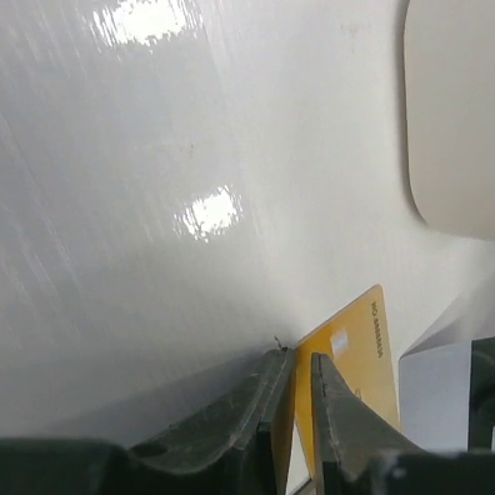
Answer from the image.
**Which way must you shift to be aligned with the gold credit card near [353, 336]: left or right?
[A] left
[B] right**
B

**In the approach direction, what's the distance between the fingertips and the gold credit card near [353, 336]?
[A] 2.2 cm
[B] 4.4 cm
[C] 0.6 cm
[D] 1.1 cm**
A

